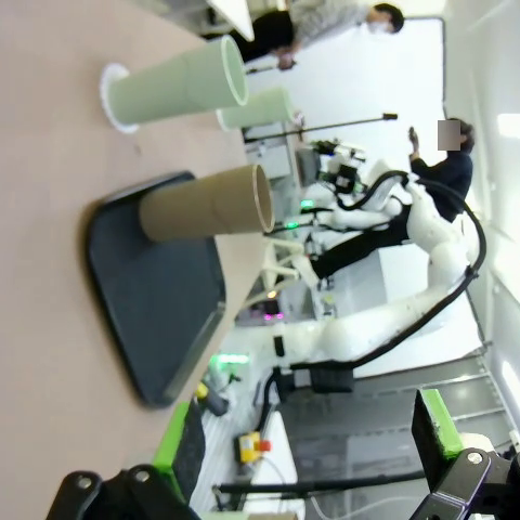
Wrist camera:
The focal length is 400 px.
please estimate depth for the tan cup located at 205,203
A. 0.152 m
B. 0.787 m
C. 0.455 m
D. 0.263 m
C
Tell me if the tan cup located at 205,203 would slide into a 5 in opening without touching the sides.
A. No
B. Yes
B
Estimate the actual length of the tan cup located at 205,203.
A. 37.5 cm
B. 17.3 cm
B
